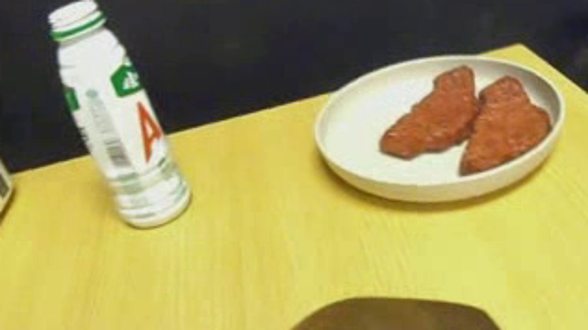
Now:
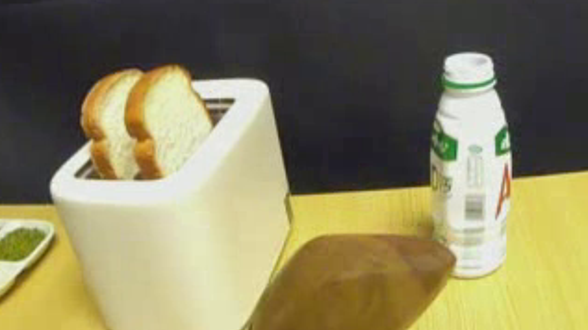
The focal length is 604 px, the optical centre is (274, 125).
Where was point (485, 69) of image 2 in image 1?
[88, 12]
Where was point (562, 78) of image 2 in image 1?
[282, 8]
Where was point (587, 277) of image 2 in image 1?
[277, 212]
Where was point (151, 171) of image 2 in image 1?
out of view
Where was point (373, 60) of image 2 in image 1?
hidden
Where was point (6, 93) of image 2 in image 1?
out of view
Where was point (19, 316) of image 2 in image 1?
out of view
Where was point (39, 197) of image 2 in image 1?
out of view
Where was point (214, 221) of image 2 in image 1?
out of view
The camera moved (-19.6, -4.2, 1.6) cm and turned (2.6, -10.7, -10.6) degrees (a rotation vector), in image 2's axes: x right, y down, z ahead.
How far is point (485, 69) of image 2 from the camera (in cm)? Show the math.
In image 1: (88, 12)
Lens distortion: too large to triangulate
Estimated depth ~ 43.2 cm
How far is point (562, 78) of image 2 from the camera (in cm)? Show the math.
In image 1: (282, 8)
Lens distortion: too large to triangulate
Estimated depth ~ 70.3 cm
